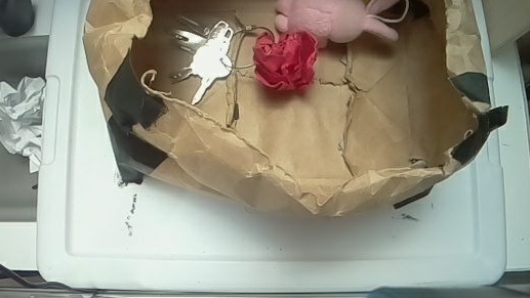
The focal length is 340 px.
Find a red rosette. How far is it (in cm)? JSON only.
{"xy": [284, 60], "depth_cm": 26.4}
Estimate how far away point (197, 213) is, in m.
0.290
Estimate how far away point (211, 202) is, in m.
0.291
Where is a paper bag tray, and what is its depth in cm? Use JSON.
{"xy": [245, 170], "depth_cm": 17.1}
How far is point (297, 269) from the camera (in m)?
0.284
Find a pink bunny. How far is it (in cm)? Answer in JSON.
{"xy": [333, 13], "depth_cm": 26.8}
